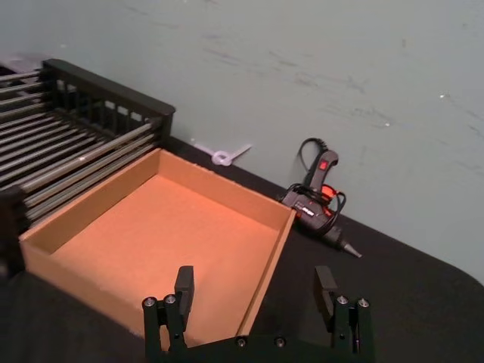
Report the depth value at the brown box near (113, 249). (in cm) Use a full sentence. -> The z-distance from the camera to the brown box near (113, 249) is 29.9 cm.
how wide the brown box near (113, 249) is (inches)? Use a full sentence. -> The brown box near (113, 249) measures 7.9 in across.
